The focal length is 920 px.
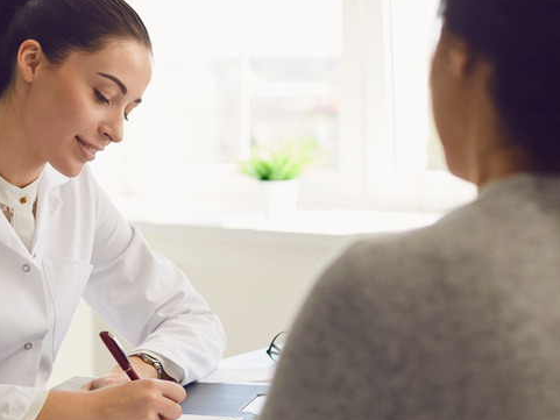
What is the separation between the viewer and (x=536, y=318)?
545 mm

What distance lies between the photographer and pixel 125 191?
3162 millimetres

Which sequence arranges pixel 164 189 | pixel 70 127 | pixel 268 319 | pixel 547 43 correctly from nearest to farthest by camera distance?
pixel 547 43, pixel 70 127, pixel 268 319, pixel 164 189

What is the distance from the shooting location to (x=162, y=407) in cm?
121

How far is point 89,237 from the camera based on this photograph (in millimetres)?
1743

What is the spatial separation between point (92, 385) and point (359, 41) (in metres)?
1.66

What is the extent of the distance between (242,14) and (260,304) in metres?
0.95

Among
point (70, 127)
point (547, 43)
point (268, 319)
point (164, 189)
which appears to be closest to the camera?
point (547, 43)

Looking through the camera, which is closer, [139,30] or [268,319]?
[139,30]

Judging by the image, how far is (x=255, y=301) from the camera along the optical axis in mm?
2616

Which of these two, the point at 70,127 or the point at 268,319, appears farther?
the point at 268,319

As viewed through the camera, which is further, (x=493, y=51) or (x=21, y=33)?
(x=21, y=33)

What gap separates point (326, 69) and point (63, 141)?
143 cm

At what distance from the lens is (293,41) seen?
2.87 meters

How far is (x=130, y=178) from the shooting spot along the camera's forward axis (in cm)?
315

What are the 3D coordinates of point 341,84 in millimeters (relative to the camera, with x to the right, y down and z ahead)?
(187, -382, 2806)

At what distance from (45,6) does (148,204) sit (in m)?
1.51

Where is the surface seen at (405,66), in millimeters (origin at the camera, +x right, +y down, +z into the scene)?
(368, -420, 2723)

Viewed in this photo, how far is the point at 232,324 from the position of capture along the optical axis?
8.70ft

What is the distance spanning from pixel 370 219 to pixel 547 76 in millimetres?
2114

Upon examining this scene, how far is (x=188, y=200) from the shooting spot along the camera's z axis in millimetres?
3071

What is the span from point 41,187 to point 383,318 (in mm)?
1218

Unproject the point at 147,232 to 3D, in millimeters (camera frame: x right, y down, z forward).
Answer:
(-398, 66, 2739)
